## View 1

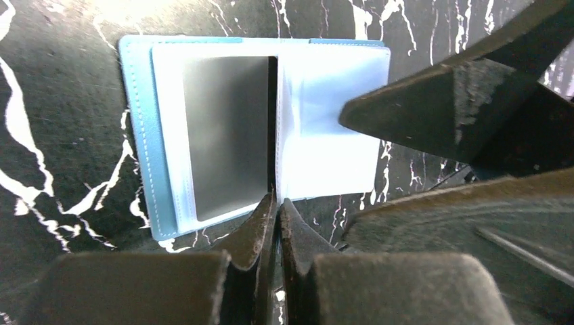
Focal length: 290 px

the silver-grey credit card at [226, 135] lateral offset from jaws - left by 2.8 centimetres
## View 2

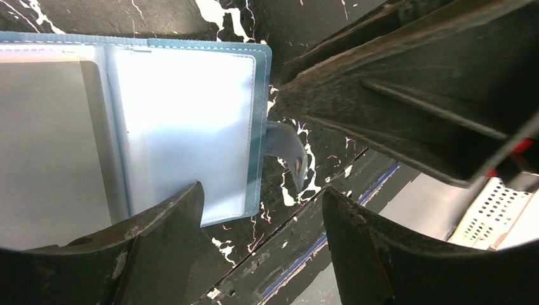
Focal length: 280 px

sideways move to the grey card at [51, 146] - left by 8.1 centimetres
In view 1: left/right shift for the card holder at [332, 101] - right by 3.4 centimetres
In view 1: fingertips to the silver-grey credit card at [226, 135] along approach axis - 3.5 centimetres
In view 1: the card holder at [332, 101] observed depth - 18.5 centimetres
